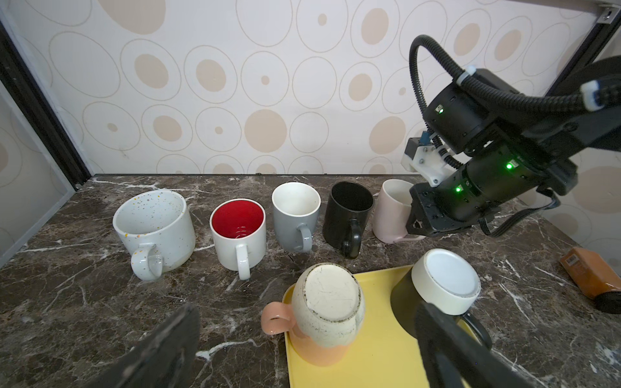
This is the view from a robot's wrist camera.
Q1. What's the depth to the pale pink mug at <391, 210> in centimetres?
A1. Around 39.0cm

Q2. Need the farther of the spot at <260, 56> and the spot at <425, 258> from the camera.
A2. The spot at <260, 56>

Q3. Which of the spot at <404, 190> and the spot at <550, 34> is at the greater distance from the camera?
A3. The spot at <550, 34>

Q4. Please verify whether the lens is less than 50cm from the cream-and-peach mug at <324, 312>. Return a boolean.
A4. True

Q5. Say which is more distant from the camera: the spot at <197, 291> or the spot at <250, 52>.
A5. The spot at <250, 52>

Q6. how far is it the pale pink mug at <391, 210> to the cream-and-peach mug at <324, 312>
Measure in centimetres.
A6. Around 22.5cm

